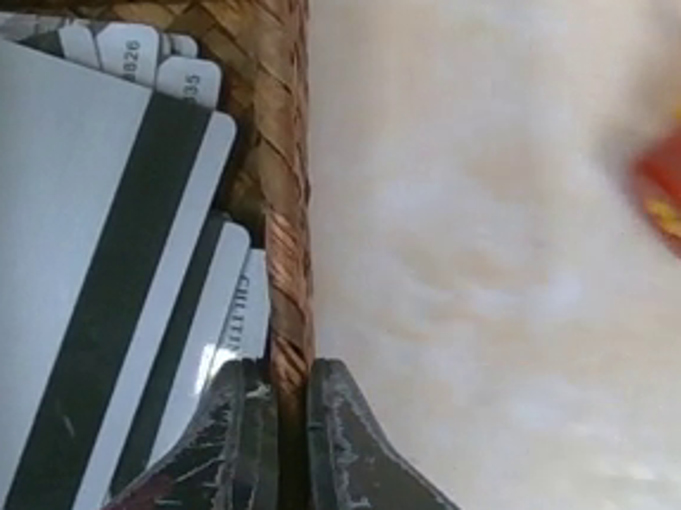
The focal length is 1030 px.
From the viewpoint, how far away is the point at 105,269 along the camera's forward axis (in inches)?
7.54

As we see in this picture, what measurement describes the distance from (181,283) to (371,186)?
4.8 cm

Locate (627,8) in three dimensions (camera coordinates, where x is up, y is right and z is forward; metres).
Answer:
(0.052, 0.061, 0.218)

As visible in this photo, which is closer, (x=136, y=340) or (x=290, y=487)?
(x=290, y=487)

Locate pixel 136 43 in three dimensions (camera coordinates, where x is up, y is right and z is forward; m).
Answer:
(0.041, -0.040, 0.200)

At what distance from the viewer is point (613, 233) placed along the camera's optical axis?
0.702 ft

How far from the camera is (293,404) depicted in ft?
0.422

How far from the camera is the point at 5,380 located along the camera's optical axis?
191 millimetres

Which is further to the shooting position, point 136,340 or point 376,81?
point 376,81

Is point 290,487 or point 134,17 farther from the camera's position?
point 134,17

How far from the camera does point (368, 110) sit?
0.712ft

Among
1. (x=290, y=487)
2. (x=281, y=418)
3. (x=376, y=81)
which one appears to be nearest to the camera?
(x=290, y=487)

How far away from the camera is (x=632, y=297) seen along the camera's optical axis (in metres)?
0.213

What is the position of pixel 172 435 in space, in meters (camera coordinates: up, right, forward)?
(-0.033, -0.031, 0.189)

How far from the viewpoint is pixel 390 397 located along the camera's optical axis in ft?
0.695

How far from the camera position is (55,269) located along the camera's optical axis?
0.192 m

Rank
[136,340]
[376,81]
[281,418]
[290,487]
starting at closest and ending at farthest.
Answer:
[290,487], [281,418], [136,340], [376,81]

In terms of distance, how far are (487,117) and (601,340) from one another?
0.052m

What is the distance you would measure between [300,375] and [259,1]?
0.166ft

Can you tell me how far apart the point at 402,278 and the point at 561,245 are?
0.034 m

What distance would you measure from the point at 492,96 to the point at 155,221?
76 millimetres

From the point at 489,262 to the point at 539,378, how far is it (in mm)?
26

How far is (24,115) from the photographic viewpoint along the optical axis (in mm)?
194
